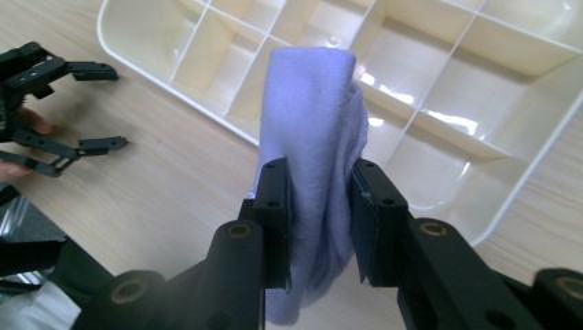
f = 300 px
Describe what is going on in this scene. A black gripper is holding a folded light purple cloth above a pale wooden surface. Behind it is a cream-coloured container divided into compartments. On the left, another black gripper is visible with part of a person's hand next to it.
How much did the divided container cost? I can't tell its price from a photo.
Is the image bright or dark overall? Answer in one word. Bright
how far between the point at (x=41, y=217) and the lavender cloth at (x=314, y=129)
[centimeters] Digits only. 152.2
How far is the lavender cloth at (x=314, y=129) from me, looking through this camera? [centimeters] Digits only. 8.9
